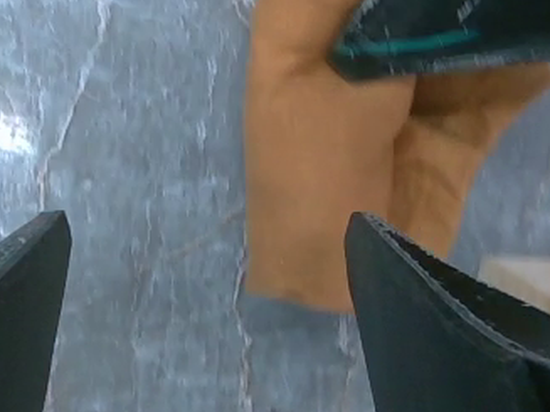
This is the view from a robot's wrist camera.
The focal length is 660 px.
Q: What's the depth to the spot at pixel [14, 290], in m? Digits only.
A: 0.108
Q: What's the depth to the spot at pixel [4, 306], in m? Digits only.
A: 0.103
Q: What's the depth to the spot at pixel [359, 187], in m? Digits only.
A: 0.195
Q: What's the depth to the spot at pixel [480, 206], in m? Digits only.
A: 0.248
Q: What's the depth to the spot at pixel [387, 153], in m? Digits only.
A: 0.202
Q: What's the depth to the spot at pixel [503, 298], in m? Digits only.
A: 0.101
